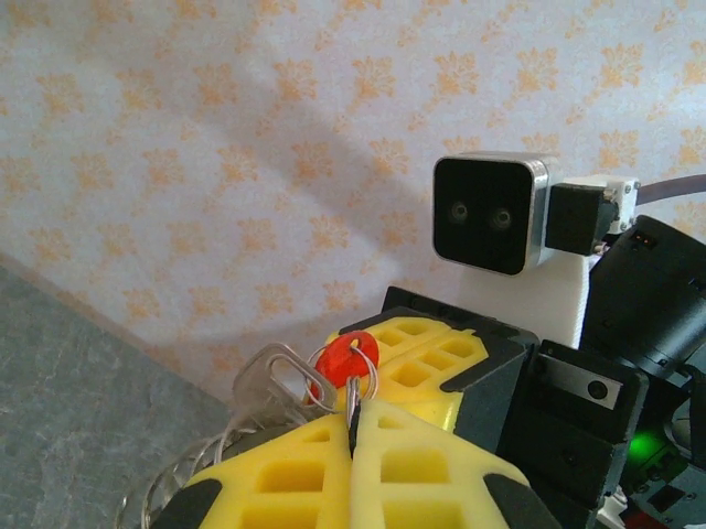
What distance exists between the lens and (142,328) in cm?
62.8

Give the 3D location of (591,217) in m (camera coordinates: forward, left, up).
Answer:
(0.145, -0.082, 0.016)

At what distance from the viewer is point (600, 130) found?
20.54 inches

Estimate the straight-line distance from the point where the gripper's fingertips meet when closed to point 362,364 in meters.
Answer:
0.025

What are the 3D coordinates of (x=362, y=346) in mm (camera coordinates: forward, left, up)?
(117, -4, -22)

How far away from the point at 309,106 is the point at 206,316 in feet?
1.059

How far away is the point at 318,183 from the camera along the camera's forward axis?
0.553 metres

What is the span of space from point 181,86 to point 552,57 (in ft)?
1.429

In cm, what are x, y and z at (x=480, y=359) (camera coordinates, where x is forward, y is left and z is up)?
(13.0, -4.0, -2.8)

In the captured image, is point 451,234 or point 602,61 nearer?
point 451,234

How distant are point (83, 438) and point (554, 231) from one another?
0.492 meters

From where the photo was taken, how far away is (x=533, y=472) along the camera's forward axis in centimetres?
14.7

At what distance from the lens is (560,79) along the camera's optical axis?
1.650ft

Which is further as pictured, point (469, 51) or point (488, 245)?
point (469, 51)

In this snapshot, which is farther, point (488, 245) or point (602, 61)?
point (602, 61)

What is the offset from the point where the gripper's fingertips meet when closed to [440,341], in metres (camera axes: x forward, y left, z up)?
(0.048, -0.029, 0.010)

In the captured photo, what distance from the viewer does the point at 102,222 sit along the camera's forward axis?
57.5 cm

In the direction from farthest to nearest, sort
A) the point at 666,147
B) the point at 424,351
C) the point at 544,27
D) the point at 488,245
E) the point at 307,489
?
the point at 666,147, the point at 544,27, the point at 488,245, the point at 424,351, the point at 307,489

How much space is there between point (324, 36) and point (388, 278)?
1.013 ft

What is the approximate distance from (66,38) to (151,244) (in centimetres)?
25.8

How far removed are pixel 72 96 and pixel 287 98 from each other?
262 mm

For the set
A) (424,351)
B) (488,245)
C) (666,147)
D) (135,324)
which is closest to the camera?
(424,351)

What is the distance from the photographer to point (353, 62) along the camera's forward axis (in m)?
0.503

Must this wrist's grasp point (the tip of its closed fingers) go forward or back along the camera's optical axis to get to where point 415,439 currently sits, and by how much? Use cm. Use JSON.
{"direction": "back", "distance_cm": 1.9}

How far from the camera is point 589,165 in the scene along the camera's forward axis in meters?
0.537

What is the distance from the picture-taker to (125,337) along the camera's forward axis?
63.2 cm

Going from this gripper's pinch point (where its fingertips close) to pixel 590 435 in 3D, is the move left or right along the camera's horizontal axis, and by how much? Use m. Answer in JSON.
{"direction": "right", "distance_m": 0.077}
